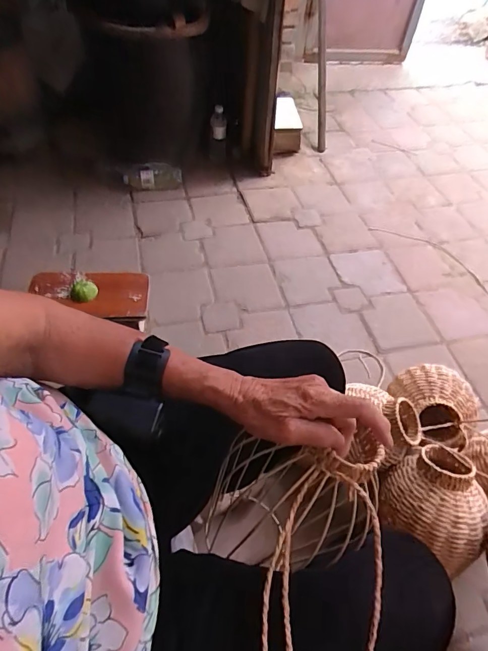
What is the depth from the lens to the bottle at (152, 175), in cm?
147.8
